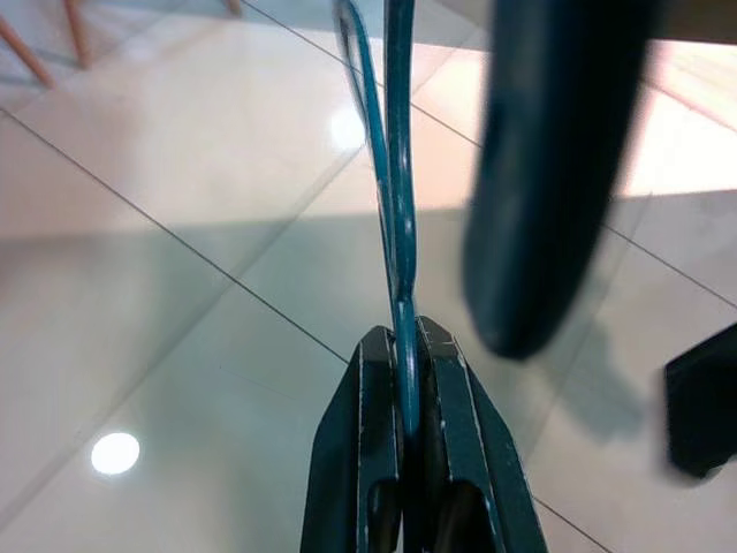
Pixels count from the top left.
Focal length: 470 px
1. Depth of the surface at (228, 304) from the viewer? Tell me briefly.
Roughly 80.4 cm from the viewpoint.
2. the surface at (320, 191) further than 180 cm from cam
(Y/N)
N.
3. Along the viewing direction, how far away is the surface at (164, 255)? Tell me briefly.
82.5 cm.
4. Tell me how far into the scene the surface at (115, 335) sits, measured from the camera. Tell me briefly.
Around 78.5 cm.
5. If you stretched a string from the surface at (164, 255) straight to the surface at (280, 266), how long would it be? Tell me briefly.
roughly 20.4 cm
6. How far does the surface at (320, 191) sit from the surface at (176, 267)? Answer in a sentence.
I get 29.1 cm.
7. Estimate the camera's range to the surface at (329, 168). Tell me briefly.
Somewhere near 91.5 cm.
